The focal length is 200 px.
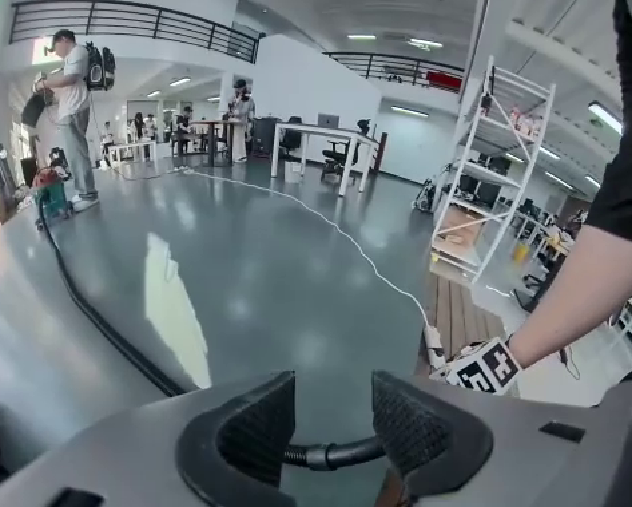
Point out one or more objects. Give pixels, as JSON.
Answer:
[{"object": "hose", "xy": [329, 452]}, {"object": "floor", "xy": [100, 371]}, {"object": "white rack", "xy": [493, 162]}]

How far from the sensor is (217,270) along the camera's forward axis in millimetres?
842

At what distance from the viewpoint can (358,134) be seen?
207.7 centimetres

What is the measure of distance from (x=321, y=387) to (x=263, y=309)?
336 mm

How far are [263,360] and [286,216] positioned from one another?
1.177m

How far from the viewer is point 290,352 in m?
0.554

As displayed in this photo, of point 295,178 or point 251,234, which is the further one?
point 295,178

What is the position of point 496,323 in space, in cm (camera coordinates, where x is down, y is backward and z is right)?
(46.5, -105.5, 126.5)

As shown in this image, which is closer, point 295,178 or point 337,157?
point 295,178

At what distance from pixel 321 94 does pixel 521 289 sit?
570.2 centimetres

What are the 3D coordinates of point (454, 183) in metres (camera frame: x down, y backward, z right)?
(-0.659, -1.562, 1.236)

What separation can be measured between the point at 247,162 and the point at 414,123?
5.345 metres

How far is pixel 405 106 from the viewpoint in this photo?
5.427 metres

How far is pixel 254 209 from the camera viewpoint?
5.163 ft

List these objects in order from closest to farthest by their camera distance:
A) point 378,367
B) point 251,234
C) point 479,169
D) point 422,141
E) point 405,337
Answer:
point 378,367 → point 405,337 → point 251,234 → point 479,169 → point 422,141

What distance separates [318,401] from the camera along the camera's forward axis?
431 mm

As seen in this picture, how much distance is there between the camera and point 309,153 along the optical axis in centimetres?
521.1

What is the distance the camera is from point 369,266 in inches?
41.41
